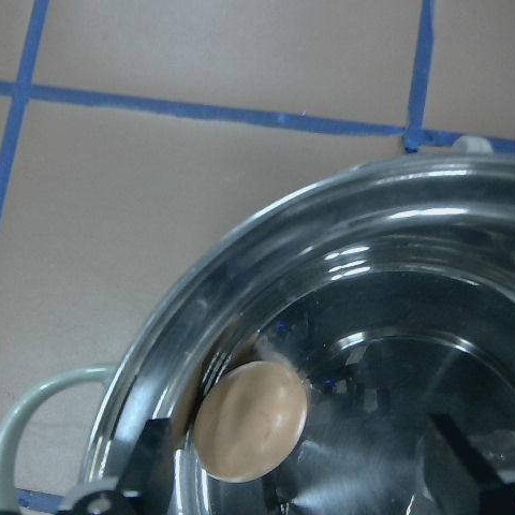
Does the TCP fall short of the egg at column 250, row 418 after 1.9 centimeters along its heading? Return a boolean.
True
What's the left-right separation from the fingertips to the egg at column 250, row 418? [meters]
Left 0.015 meters.
